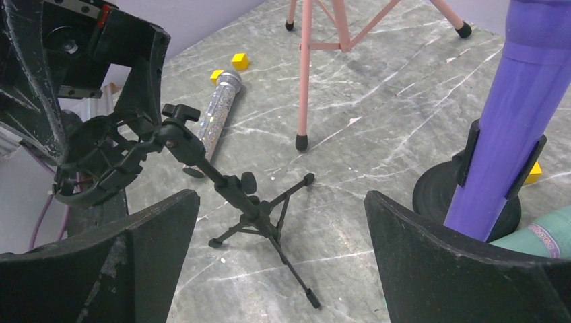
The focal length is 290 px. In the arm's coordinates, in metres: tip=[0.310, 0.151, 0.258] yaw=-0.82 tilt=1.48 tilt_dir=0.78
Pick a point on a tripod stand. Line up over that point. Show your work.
Tripod stand: pixel (175, 137)
Going straight down, the gripper lands at: (347, 290)
Gap right in the image ≈ -0.085 m
Gap up in the image ≈ 0.066 m
Image right, in the arm's axes = (cos(yaw), sin(yaw)) = (cos(-0.82), sin(-0.82)) = (0.682, -0.731)
Image up, in the arm's axes = (-sin(yaw), cos(yaw)) = (0.731, 0.682)
Move = gap right × image right + gap up × image up = -0.085 × (0.682, -0.731) + 0.066 × (0.731, 0.682) = (-0.010, 0.107) m
Target = tip + move = (0.310, 0.151) + (-0.010, 0.107) = (0.300, 0.258) m
Distance to move = √((-0.010)² + 0.107²) = 0.107 m
Lined up to begin with (within 0.02 m)? 0.107 ≥ 0.02, so no
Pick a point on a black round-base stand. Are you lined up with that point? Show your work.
Black round-base stand: pixel (435, 188)
Going straight down, the gripper lands at: (347, 290)
Gap right in the image ≈ 0.126 m
Gap up in the image ≈ 0.111 m
Image right, in the arm's axes = (cos(yaw), sin(yaw)) = (cos(-0.82), sin(-0.82)) = (0.682, -0.731)
Image up, in the arm's axes = (-sin(yaw), cos(yaw)) = (0.731, 0.682)
Move = gap right × image right + gap up × image up = 0.126 × (0.682, -0.731) + 0.111 × (0.731, 0.682) = (0.167, -0.016) m
Target = tip + move = (0.310, 0.151) + (0.167, -0.016) = (0.477, 0.135) m
Distance to move = √(0.167² + (-0.016)²) = 0.168 m
Lined up (within 0.02 m)? 0.168 ≥ 0.02, so no
